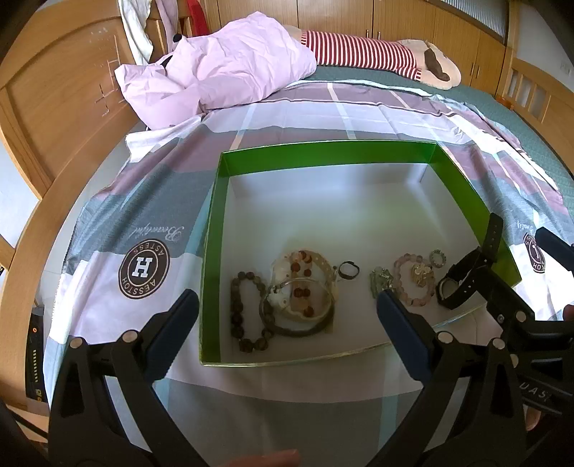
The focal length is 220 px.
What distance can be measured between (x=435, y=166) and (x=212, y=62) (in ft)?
1.712

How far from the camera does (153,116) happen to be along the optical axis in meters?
0.350

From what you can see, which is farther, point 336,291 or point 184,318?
point 336,291

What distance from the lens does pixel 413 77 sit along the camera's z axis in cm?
64.8

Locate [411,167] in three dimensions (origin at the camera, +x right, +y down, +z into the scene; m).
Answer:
(0.170, -0.083, 0.259)

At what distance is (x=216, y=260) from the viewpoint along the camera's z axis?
0.172m

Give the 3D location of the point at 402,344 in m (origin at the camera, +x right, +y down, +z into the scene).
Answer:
(0.049, 0.049, 0.074)

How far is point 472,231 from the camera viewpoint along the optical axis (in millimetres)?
187

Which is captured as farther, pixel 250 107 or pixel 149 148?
pixel 250 107

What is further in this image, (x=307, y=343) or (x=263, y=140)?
(x=263, y=140)

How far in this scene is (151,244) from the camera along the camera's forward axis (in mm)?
244

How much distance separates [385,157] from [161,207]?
309 mm

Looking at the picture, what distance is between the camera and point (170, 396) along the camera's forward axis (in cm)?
13.7

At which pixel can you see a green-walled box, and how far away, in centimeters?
(214, 230), 17.5 centimeters

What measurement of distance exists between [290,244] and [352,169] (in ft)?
0.391

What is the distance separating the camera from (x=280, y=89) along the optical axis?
52.1 centimetres

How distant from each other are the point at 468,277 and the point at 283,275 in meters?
0.160

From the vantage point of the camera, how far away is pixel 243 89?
1.399 ft
